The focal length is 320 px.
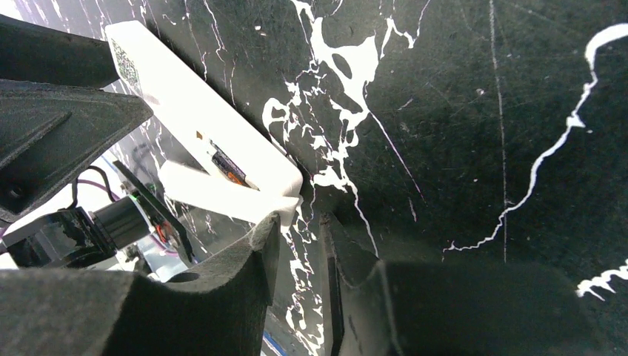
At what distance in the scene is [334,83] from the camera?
0.366 ft

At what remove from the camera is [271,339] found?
333 millimetres

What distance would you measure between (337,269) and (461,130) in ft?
0.17

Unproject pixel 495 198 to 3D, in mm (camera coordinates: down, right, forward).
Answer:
(5, 51, 90)

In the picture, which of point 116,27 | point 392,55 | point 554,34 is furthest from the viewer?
point 116,27

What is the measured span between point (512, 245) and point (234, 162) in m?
0.12

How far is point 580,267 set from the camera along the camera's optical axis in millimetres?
82

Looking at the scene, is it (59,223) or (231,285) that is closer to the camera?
(231,285)

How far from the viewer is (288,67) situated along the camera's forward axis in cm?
12.4

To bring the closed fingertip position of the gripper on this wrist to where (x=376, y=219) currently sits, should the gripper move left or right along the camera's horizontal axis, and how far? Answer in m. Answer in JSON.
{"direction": "right", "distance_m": 0.033}

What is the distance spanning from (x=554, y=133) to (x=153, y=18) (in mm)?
201

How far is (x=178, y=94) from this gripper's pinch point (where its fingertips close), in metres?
0.09

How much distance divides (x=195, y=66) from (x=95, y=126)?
0.193 feet

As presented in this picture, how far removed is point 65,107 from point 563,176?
0.19 metres

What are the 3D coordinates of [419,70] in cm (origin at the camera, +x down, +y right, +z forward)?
(-3.0, 2.9, 8.8)

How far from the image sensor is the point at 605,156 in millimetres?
68

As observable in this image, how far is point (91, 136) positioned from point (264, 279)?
0.12 meters

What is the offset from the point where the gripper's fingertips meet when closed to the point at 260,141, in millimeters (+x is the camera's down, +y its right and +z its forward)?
(-37, -18, 5)

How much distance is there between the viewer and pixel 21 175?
15.4cm

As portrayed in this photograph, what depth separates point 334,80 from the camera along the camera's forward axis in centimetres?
11.1

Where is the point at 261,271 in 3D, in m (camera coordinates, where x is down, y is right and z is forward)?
(0.030, -0.018, 0.106)

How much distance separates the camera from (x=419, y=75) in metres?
0.09

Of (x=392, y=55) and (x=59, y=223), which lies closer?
(x=392, y=55)

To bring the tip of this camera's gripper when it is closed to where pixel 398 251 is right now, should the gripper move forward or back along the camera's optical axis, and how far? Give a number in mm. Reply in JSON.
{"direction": "back", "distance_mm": 20}

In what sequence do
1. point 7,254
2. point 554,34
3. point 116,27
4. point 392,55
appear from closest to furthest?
1. point 554,34
2. point 392,55
3. point 116,27
4. point 7,254

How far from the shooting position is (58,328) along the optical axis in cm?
3.0

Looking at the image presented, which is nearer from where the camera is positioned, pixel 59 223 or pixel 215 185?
pixel 215 185
